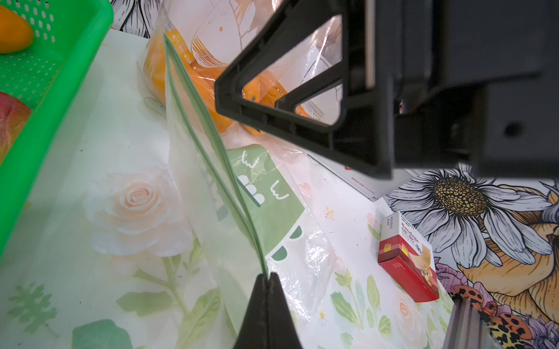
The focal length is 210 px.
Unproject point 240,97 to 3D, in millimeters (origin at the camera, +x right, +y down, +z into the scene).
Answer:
(-19, -35, 100)

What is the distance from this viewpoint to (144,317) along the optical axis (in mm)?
185

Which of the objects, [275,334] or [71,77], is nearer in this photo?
[275,334]

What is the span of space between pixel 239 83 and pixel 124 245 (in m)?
0.20

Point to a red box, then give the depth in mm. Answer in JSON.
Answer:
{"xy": [408, 262], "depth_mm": 405}

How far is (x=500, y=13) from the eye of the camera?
4.8 centimetres

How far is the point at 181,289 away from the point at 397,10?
256mm

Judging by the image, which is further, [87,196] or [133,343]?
[87,196]

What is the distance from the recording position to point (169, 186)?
262mm

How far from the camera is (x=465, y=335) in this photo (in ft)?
1.53

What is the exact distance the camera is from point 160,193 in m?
0.25

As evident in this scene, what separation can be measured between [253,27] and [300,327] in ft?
1.11

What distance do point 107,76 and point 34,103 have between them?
0.10 metres

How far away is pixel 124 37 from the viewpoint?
35.2cm

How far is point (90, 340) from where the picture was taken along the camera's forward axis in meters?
0.16

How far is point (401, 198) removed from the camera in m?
0.64

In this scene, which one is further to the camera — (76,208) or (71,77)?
(76,208)

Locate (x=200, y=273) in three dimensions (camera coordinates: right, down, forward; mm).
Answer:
(-89, 104, 230)
